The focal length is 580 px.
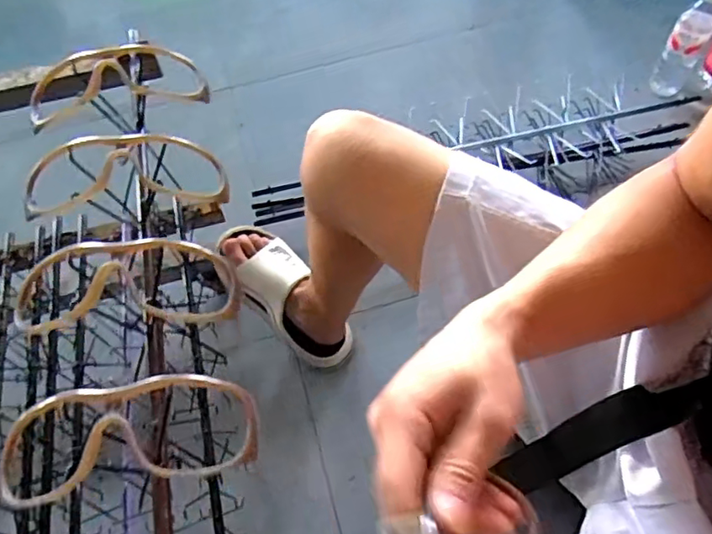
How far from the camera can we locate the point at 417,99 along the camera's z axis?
1175 millimetres

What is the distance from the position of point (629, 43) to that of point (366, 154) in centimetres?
113.1

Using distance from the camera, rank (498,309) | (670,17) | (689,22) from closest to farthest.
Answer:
1. (498,309)
2. (689,22)
3. (670,17)

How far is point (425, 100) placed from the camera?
3.894 feet

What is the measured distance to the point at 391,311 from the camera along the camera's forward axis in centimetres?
84.6

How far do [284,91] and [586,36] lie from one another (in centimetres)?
70.7

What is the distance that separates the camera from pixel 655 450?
0.369 m

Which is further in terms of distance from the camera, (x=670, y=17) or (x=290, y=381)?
(x=670, y=17)

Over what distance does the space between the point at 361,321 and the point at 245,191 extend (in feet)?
1.455

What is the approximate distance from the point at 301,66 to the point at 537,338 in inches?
35.19

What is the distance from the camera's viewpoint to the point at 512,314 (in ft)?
1.032

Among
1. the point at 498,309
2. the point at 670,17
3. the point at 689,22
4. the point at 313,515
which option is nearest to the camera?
the point at 498,309

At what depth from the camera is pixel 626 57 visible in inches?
51.33

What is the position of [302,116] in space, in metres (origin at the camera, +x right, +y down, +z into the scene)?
(-0.106, -0.296, 1.124)

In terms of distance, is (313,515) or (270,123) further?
(270,123)

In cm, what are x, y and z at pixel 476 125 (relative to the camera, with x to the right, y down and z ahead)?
(19.8, -23.3, 94.8)

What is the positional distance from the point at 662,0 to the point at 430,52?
587 mm

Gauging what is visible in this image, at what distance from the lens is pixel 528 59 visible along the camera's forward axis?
1.266 m

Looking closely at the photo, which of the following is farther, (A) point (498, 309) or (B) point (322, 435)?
(B) point (322, 435)

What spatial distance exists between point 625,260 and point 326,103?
2.862 feet

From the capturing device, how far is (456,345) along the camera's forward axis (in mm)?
302

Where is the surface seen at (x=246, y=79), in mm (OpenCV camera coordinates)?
(-203, -348, 1055)

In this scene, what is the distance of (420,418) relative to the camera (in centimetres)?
26.4
